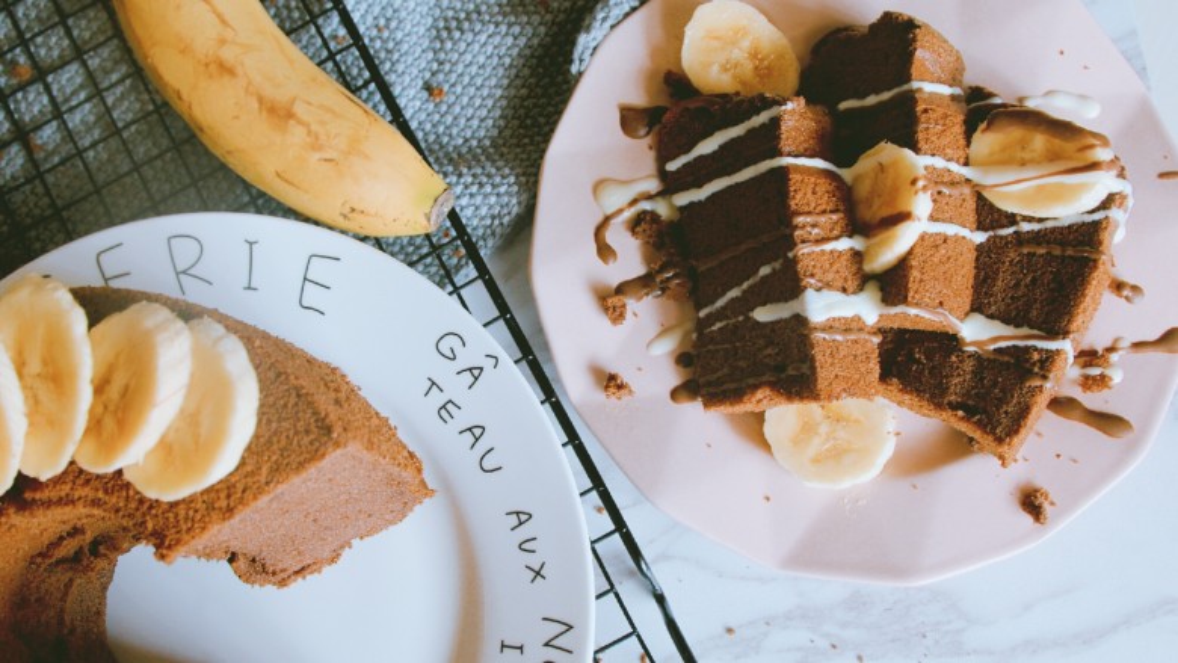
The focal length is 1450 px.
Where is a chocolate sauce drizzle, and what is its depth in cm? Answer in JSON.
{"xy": [1091, 417], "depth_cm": 41.2}
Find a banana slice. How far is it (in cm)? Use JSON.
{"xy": [204, 420], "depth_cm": 32.3}
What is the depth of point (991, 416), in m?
0.404
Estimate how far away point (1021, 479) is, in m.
0.416
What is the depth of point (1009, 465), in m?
0.413
